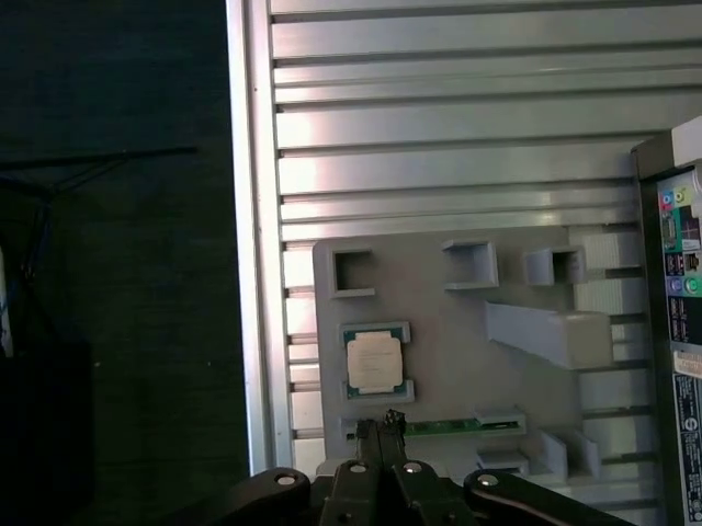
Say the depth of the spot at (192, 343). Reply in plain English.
In camera coordinates, the spot at (192, 343) has a depth of 47.0 inches.
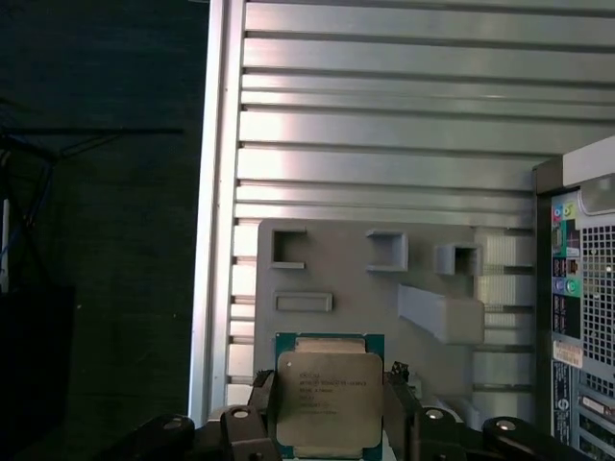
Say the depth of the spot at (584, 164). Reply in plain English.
In camera coordinates, the spot at (584, 164) has a depth of 12.2 inches.
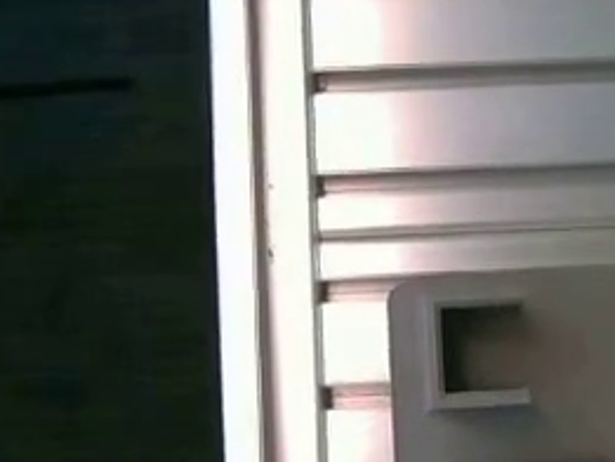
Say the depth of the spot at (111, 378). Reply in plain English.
In camera coordinates, the spot at (111, 378) has a depth of 48.1 inches.
